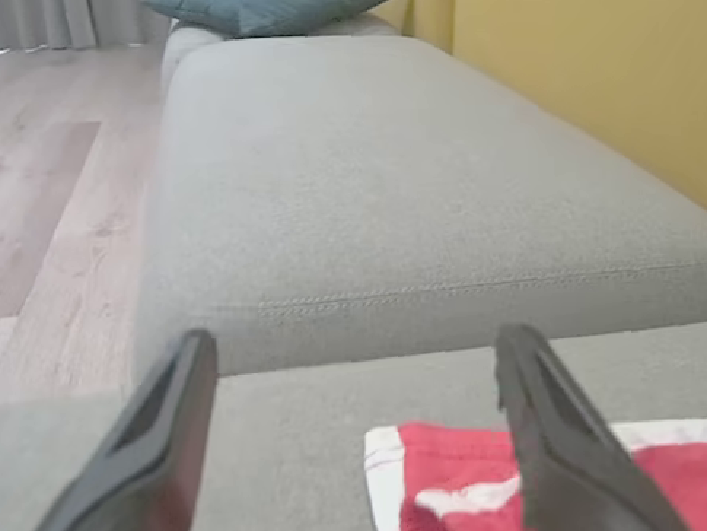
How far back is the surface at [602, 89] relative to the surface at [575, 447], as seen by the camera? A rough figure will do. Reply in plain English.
89 centimetres, approximately.
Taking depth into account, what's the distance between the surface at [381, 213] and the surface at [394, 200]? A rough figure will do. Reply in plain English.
approx 3 centimetres
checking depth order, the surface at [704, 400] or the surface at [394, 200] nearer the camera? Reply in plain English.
The surface at [704, 400].
